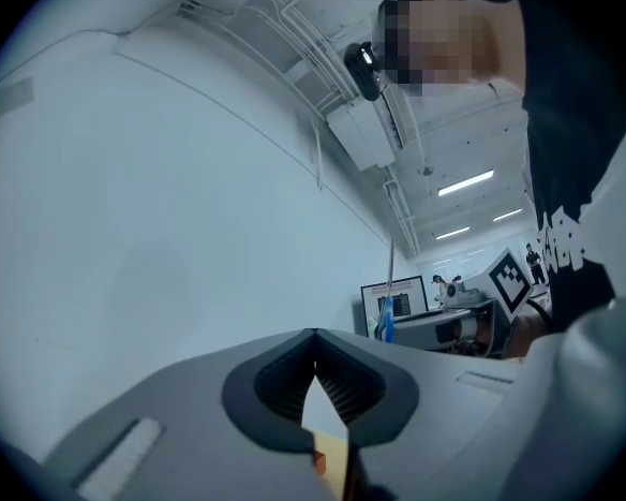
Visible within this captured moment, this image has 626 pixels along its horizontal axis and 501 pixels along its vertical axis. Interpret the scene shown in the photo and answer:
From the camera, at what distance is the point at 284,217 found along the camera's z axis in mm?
865

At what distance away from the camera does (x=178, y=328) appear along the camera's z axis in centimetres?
35.0

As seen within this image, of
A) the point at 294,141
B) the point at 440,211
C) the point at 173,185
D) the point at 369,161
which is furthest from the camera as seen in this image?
the point at 440,211

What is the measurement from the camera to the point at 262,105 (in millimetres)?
985

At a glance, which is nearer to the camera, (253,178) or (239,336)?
(239,336)

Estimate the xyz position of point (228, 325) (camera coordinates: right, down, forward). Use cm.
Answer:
(-27.8, 24.9, 47.2)

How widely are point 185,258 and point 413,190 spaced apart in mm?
4940

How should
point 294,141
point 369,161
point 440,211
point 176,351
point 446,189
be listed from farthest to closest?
1. point 440,211
2. point 446,189
3. point 369,161
4. point 294,141
5. point 176,351

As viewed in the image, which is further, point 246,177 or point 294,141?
point 294,141

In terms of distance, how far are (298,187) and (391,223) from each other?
4.045 metres

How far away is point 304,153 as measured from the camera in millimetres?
1315

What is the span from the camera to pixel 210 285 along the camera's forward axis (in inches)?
18.44

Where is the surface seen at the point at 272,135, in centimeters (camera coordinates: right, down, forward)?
(-28.7, -81.9, 99.0)

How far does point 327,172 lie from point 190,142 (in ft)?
4.464

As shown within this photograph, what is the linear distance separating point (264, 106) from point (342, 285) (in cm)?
154.2

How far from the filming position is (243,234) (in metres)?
0.629

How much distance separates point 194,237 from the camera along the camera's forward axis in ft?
1.529

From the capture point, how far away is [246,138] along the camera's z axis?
77.4 centimetres

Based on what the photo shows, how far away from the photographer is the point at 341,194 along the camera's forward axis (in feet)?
5.676

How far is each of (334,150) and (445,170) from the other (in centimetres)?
303.3

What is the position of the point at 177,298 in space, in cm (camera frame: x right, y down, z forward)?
(-39.0, 14.0, 37.5)

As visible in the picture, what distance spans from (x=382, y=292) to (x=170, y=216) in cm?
117.5

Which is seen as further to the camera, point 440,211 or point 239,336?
point 440,211
